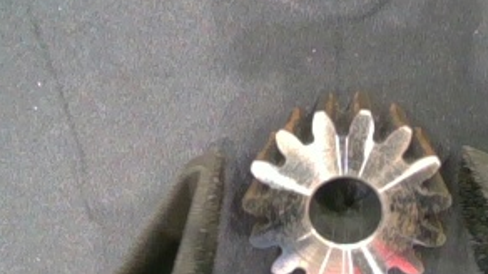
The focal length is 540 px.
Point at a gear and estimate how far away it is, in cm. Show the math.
Position in the image: (346, 199)
Opposite edges: (272, 246), (429, 147)
Apparent size = √((429 - 272)² + (246 - 147)²) = 186 px
Real size ≈ 4.1 cm
Distance = focal length · real size / apparent size = 540 · 4.1 / 186 = 11.9 cm
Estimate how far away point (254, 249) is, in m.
0.143
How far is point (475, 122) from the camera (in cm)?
12.5
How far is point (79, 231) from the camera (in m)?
0.147
